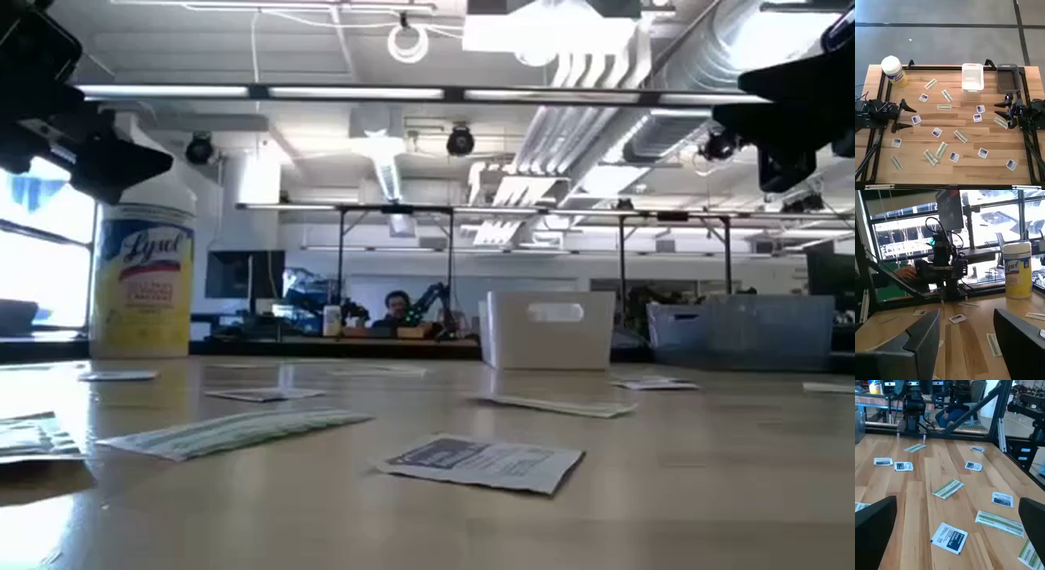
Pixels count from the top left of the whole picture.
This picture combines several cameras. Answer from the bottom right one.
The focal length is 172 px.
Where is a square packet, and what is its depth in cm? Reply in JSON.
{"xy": [950, 537], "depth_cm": 28.5}
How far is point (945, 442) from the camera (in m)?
0.712
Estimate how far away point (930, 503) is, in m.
0.356
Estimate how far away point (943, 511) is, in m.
0.339
